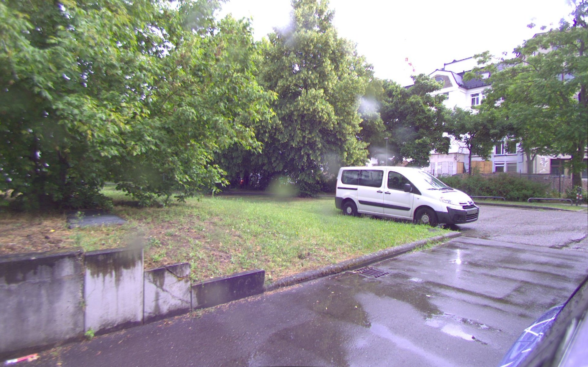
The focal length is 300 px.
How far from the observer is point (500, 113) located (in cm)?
2425

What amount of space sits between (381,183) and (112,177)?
8.03 meters

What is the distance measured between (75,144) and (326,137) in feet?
49.9

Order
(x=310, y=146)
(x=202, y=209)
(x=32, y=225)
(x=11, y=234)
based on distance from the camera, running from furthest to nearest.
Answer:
(x=310, y=146), (x=202, y=209), (x=32, y=225), (x=11, y=234)

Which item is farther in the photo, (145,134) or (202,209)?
(202,209)

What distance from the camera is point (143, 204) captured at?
6.58m

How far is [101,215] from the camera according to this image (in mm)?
5072

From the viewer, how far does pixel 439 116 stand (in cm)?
2492

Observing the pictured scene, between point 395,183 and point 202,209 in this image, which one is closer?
point 202,209

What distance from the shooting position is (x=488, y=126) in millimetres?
22573

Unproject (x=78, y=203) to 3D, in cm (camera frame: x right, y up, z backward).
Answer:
(-390, -42, -562)

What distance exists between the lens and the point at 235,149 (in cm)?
2177

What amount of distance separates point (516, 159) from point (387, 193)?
5012 cm

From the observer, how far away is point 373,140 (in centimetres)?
2527

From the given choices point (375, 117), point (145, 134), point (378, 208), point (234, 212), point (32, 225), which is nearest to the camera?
point (32, 225)

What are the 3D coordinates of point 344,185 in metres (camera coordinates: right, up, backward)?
(2.08, -0.20, -11.69)

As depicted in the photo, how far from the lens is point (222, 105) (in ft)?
18.5

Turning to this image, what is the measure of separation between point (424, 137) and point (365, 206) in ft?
52.0

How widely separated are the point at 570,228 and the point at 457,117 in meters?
15.9

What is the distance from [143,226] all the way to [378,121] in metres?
22.5

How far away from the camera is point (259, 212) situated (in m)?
8.32

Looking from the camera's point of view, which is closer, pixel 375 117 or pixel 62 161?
pixel 62 161

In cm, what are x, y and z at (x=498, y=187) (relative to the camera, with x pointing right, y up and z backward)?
(1451, -52, -2116)
